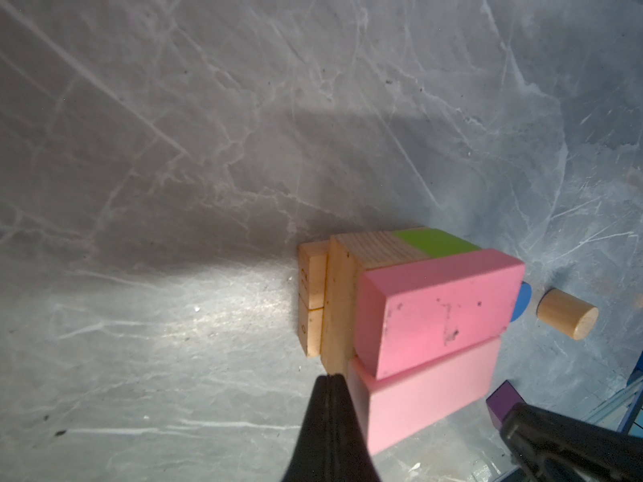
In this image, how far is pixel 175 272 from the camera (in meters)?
0.108

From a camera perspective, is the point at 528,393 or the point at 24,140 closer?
the point at 24,140

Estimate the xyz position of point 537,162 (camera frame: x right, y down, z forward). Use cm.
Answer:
(14.0, -4.8, 17.0)

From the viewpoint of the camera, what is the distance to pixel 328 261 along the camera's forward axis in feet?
0.371

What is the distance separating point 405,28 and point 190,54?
0.085 metres

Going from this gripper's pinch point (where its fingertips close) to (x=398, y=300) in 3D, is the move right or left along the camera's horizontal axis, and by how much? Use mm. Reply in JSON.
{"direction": "right", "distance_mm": 19}

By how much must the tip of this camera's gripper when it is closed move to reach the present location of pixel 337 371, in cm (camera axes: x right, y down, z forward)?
(0.4, 0.1, 1.7)

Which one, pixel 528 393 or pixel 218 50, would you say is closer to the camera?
pixel 218 50

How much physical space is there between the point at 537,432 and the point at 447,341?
0.202 ft

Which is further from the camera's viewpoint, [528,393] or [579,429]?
[528,393]

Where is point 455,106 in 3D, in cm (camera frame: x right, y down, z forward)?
(6.8, -6.3, 13.2)

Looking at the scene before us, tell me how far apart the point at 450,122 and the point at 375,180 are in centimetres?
5.0

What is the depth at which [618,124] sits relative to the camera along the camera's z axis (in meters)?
0.191

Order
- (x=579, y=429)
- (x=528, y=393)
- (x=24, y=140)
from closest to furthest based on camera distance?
(x=24, y=140) < (x=579, y=429) < (x=528, y=393)

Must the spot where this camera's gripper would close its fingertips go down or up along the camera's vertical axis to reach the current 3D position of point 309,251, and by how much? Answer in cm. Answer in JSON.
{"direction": "up", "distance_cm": 4.5}

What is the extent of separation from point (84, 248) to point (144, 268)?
18 mm

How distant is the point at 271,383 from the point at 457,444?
22.6 cm

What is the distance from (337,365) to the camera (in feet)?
0.365

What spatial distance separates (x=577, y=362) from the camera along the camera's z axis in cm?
31.9

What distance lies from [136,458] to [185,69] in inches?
6.19

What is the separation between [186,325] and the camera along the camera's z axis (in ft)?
0.385

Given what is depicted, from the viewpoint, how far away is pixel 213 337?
0.124m

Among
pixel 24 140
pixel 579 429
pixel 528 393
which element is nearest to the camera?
pixel 24 140

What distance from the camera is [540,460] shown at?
0.348 ft

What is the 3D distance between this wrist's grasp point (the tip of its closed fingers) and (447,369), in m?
0.043

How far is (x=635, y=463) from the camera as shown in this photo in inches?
3.59

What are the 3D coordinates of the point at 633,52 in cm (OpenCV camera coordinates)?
(21.0, -11.8, 17.2)
